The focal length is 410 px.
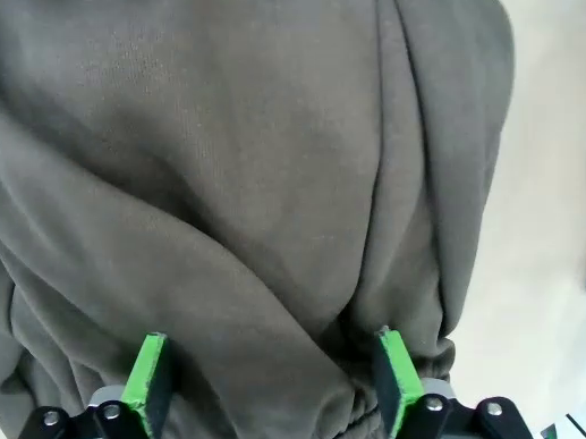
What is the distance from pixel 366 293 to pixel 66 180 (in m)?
0.094

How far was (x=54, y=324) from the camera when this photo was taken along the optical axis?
4.65 inches

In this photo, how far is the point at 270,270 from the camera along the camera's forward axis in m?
0.114

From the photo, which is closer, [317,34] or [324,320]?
[317,34]

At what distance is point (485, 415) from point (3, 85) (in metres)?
0.166

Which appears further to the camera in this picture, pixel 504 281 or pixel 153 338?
pixel 504 281

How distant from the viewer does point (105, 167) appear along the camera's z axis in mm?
104

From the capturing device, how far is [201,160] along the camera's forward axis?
10.1 cm

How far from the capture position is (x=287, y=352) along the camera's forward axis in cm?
11.4

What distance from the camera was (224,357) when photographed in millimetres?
114

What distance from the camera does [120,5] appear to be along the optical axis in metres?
0.091

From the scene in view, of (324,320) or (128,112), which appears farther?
(324,320)

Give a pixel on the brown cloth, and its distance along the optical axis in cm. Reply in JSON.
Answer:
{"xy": [209, 144], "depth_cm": 10.0}

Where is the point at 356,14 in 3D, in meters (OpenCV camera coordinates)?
(0.017, -0.054, 0.098)

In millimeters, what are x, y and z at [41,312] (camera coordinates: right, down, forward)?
(-84, 32, 118)

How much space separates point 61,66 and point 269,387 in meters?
0.108

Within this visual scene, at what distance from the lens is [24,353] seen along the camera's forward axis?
18.0cm

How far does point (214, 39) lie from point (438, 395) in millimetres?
111
